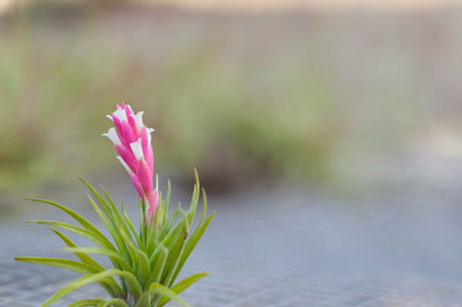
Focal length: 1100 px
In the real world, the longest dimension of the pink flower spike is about 41 millimetres.
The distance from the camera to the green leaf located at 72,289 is 355 millimetres.
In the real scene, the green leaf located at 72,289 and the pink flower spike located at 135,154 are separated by 49 millimetres, point to point.
